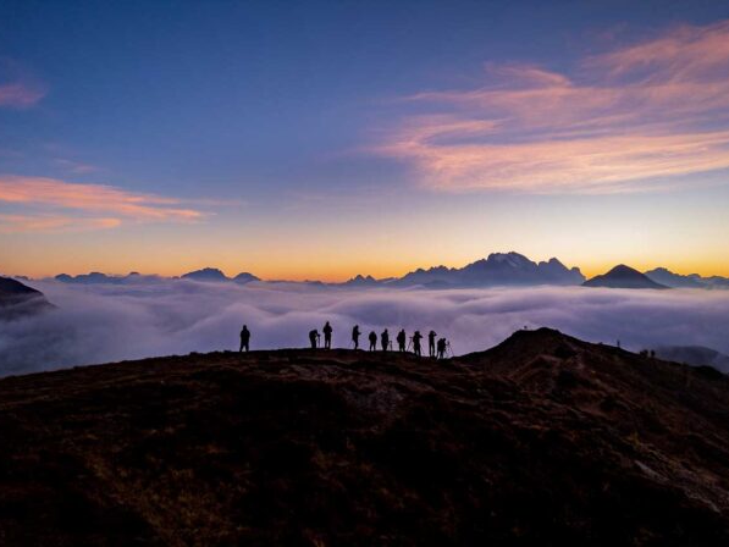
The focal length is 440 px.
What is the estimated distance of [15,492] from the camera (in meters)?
16.0

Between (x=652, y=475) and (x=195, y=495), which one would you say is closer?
(x=195, y=495)

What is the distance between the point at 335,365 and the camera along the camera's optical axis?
34776 mm

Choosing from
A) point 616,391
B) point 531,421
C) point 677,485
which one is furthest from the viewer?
point 616,391

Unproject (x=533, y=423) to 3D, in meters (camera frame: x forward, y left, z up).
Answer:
(28.76, -11.14, -9.93)

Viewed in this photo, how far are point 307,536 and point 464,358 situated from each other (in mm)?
57379

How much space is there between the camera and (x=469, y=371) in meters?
40.5

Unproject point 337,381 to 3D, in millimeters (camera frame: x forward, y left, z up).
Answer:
(30261, 1805, -7479)

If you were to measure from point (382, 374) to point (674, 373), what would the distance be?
177 feet

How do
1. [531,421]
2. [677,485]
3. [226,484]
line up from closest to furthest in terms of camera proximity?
[226,484] < [677,485] < [531,421]

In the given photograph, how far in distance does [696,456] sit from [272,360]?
3506 centimetres

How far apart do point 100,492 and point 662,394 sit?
5840 centimetres

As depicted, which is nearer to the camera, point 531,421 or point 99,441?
point 99,441

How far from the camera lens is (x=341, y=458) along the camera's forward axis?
22.3m

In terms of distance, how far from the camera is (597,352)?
61925 mm

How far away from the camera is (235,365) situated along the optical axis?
33.7m

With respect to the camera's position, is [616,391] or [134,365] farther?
[616,391]

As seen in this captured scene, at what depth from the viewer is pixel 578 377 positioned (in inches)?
1802

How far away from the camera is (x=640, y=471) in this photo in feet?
79.8

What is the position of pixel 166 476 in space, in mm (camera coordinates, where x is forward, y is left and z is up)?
(18823, 8321, -8624)

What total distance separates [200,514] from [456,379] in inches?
930

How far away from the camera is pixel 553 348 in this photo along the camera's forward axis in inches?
2408

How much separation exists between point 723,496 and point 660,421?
56.2ft
